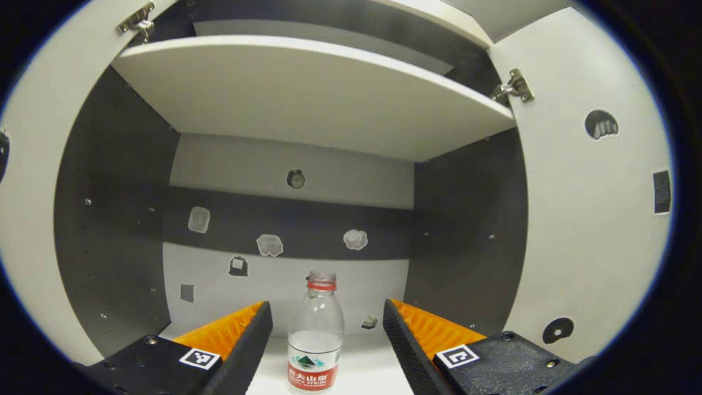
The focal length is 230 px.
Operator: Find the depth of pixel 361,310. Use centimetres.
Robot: 43 centimetres.
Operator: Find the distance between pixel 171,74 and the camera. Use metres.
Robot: I'd estimate 0.16 metres.
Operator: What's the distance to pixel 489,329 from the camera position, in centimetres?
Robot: The camera is 23 centimetres from pixel 489,329.
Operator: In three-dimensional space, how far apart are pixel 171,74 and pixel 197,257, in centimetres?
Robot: Estimated: 34 centimetres.
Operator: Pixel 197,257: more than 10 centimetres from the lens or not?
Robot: Yes.
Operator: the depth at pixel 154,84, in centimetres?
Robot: Maybe 17 centimetres.
